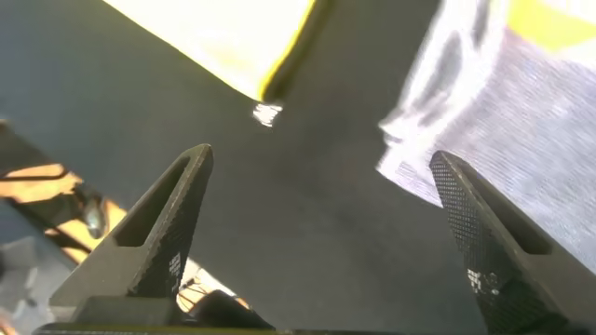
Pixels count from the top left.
**Question:** For pixel (500, 318) and the grey towel located at (521, 111), whose distance to the camera is larger?
**Answer:** The grey towel located at (521, 111)

**Question:** depth check: pixel (306, 189) beyond pixel (53, 244)?
**Answer:** No

**Question:** How far is pixel (354, 317) from me, looking through this camera in cm?
**Answer:** 24.8 cm

**Question:** The grey towel located at (521, 111) and pixel (270, 285): distance in cm?
**Answer:** 22.8 cm

**Question:** What is the depth value of pixel (591, 114) in cm?
**Answer:** 16.1 cm

**Question:** For this image, determine the depth of pixel (219, 207). I need it in cm.
**Answer:** 27.8 cm

**Question:** I want to know how far pixel (219, 207) is from pixel (354, 317). I need it in cm.
**Answer:** 15.0 cm

